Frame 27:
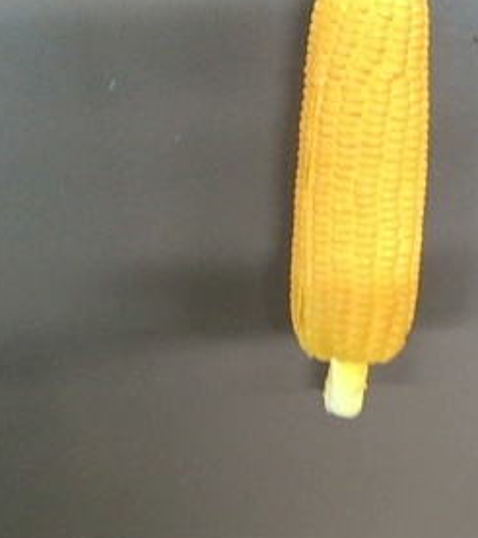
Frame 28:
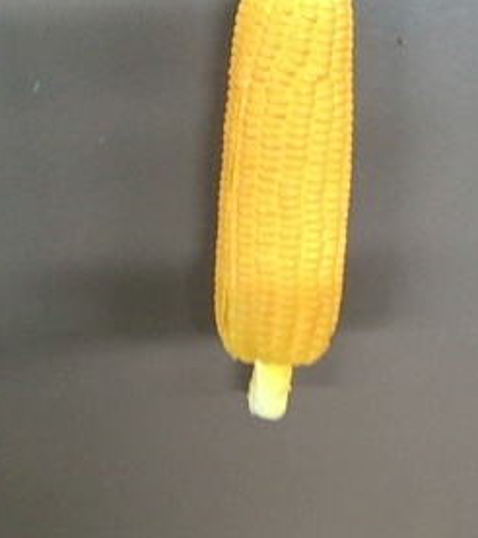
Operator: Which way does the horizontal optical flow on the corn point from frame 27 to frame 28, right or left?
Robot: left
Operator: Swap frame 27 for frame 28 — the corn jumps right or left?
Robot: left
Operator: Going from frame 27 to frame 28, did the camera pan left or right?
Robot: right
